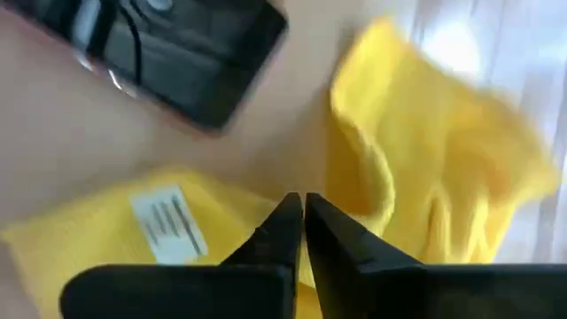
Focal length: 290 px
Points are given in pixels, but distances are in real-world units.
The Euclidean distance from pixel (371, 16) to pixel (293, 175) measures 10.5 centimeters.
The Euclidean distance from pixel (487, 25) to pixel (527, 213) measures 16.7 centimeters.
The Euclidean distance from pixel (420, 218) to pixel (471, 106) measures 8.6 centimeters.
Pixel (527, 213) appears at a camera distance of 25.5 centimeters.
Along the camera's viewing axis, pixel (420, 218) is 16.6 centimeters out.
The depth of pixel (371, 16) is 16.9 centimeters.
